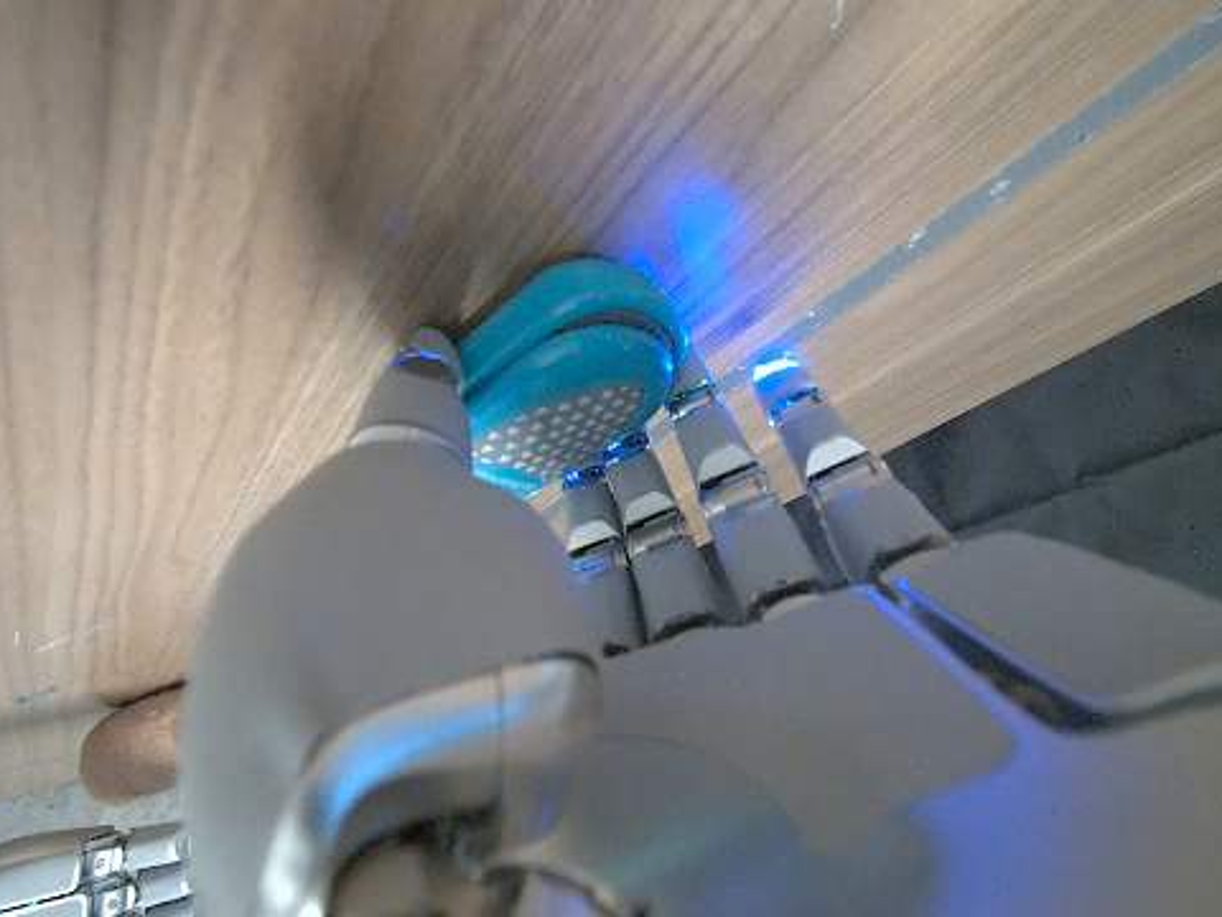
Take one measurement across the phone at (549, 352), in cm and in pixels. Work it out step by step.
True span ~ 4.3 cm
Edge pixels: (512, 299), (613, 443)
Span in the image = sqrt((613 - 512)**2 + (443 - 299)**2) = 176 px
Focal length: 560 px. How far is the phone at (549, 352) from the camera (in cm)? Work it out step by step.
Depth = focal length * true span / span in the image = 560 * 4.3 / 176 = 13.7 cm
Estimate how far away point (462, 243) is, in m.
0.124
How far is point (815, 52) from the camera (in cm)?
10.9
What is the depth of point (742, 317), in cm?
18.9
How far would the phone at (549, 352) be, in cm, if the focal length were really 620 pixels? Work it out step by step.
Depth = focal length * true span / span in the image = 620 * 4.3 / 176 = 15.1 cm
